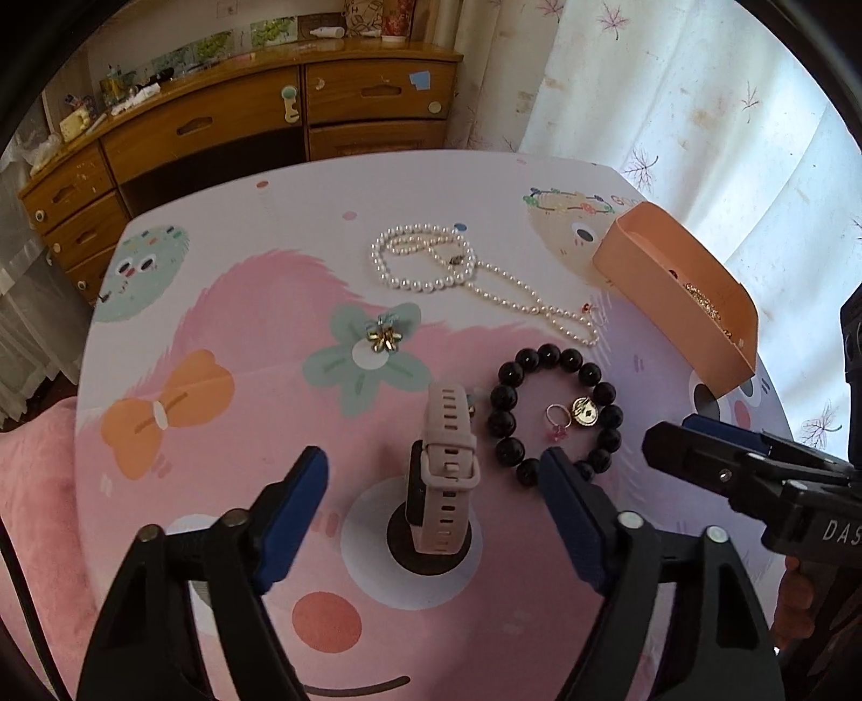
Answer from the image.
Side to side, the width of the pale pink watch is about 2 cm.
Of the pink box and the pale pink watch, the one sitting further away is the pink box.
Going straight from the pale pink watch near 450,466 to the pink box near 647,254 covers 23 cm.
